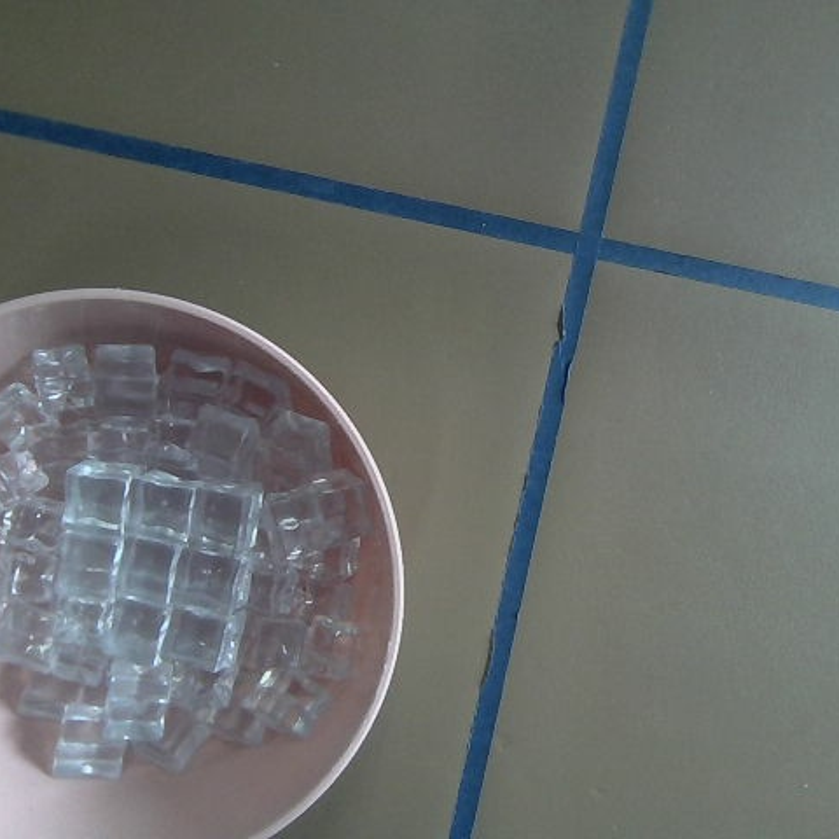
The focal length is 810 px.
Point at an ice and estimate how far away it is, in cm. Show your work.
Location: (95, 485)
Endpoints: (98, 527), (103, 464)
Size in pixels = √((103 - 98)² + (527 - 464)²) = 63 px
True size ≈ 2.4 cm
Distance = focal length × true size / size in pixels = 810 × 2.4 / 63 = 30.9 cm
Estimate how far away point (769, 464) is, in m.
0.37
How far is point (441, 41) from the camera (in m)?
0.36
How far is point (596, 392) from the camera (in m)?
0.37
